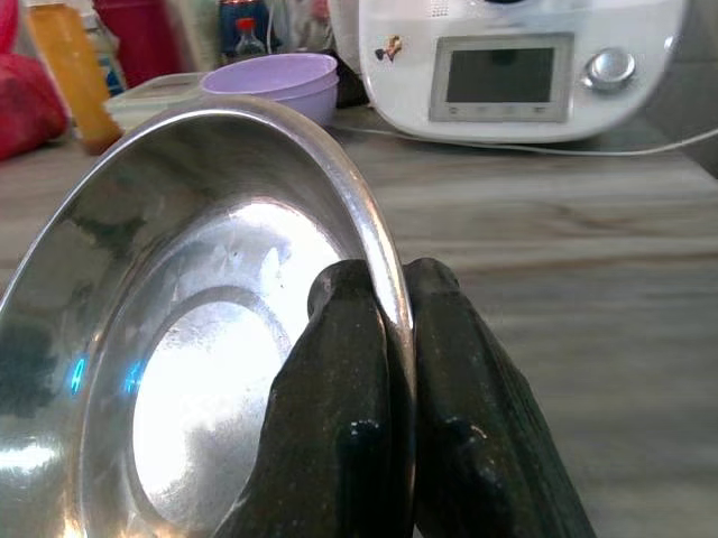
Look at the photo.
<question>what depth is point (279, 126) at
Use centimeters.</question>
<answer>10.3</answer>
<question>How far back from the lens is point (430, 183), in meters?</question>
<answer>0.349</answer>
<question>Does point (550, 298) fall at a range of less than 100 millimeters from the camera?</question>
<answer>no</answer>
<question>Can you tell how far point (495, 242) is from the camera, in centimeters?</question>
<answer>26.5</answer>
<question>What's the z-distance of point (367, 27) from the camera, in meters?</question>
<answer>0.430</answer>
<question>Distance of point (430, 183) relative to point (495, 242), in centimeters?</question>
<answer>10.1</answer>
